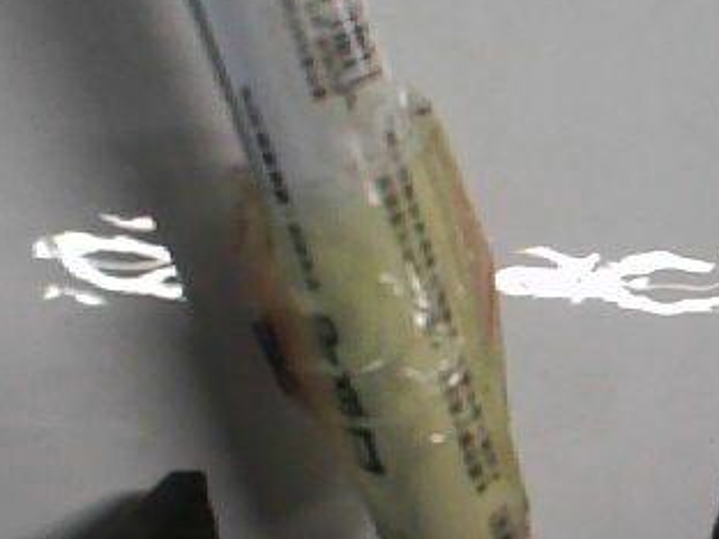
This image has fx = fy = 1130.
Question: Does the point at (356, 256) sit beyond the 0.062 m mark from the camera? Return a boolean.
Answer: True

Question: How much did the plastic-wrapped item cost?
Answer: I can't tell its price from the photo.

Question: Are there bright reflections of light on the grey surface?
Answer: Yes, there are.

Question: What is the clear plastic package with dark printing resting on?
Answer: It is resting on a shiny, light grey surface.

